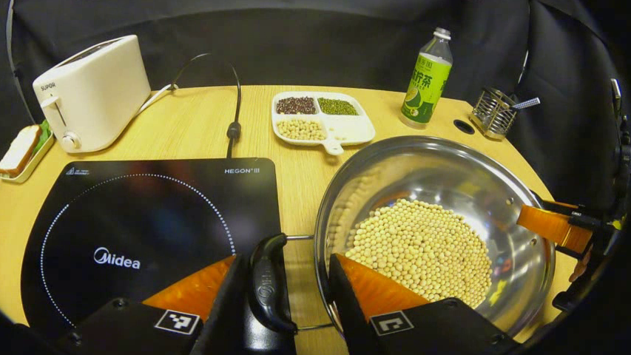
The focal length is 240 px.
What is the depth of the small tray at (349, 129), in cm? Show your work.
True span ≈ 15.2 cm
Opposite edges: (272, 121), (372, 124)
Span in pixels = √((372 - 272)² + (124 - 121)²) = 100 px
Depth = focal length × true span / span in pixels = 240 × 15.2 / 100 = 36.5 cm
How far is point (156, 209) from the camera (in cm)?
19.9
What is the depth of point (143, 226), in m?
0.180
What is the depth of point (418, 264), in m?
0.172
